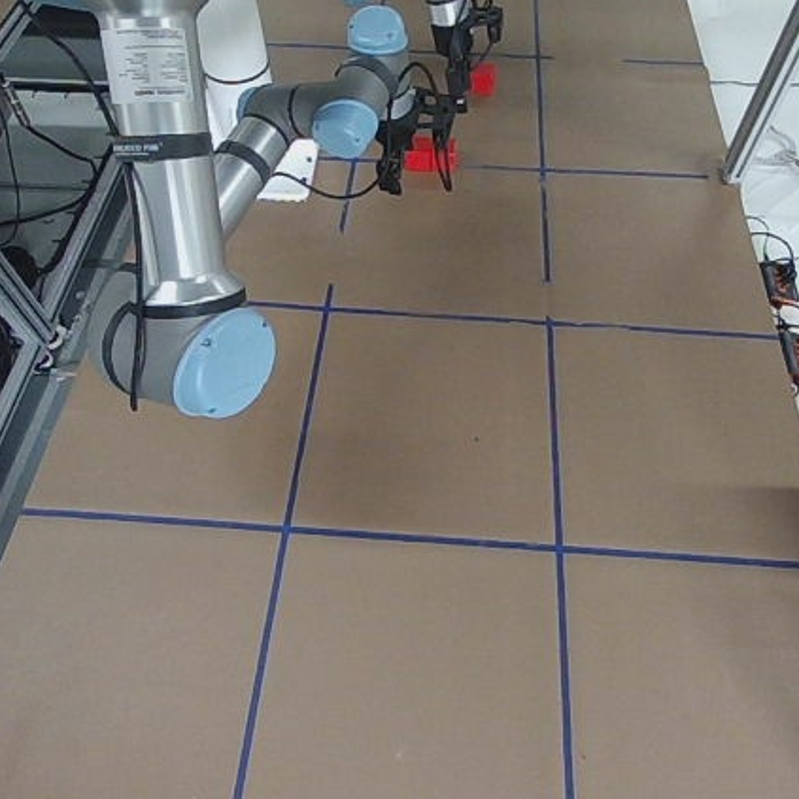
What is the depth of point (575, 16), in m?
1.797
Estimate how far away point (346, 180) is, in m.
1.446
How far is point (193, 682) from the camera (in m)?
0.908
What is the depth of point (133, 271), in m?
0.803
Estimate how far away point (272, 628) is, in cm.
94.4
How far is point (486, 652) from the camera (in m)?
0.930
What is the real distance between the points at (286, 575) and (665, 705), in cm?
52.8
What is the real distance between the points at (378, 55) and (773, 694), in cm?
96.9
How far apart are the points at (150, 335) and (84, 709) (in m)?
0.543
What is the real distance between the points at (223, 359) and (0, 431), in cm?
159.7
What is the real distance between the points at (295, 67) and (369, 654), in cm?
131.9
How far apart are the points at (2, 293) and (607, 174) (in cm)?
162.5
